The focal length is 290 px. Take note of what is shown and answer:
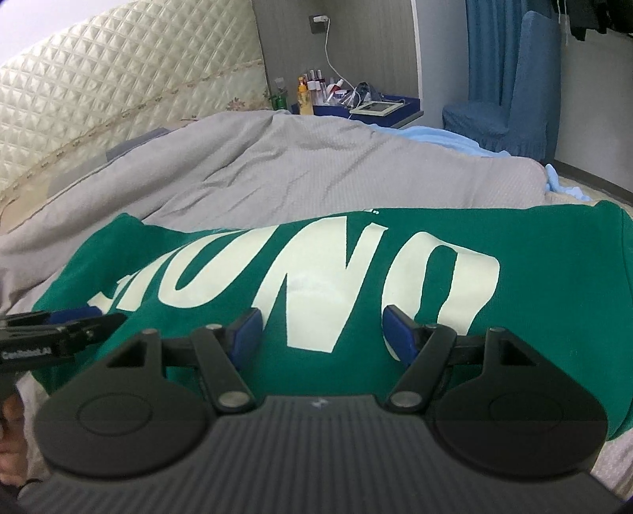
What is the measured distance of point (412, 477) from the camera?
0.04 metres

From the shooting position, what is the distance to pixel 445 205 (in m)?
0.33

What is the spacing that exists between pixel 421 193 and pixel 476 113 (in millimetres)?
1102

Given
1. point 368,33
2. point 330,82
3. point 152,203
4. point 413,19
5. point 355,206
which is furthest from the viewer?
point 330,82

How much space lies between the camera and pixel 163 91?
0.69m

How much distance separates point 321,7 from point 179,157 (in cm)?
105.3

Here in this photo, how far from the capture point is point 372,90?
1.04 metres

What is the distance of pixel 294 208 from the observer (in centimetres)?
39.9

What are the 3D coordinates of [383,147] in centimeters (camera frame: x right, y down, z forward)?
(10.6, -16.6, 47.3)

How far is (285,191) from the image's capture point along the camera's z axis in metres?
0.43

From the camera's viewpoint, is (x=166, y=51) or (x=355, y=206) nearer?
(x=355, y=206)

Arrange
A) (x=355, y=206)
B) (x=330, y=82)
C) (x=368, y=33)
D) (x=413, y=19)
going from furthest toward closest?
(x=330, y=82) > (x=368, y=33) > (x=413, y=19) > (x=355, y=206)

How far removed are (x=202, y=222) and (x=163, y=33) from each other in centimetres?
68.6

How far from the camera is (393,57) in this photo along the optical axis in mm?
971

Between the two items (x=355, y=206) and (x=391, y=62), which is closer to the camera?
(x=355, y=206)

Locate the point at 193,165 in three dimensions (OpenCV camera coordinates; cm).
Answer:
(-23.7, -14.6, 49.3)

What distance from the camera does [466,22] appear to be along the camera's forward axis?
114.5 centimetres

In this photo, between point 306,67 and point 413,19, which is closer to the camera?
point 413,19

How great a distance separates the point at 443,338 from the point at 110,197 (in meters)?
0.52

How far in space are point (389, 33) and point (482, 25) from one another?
0.81 m

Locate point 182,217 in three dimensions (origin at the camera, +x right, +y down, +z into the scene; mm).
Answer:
(-219, -43, 425)

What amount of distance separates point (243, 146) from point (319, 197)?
0.23 m

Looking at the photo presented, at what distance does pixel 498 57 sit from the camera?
119.0 centimetres
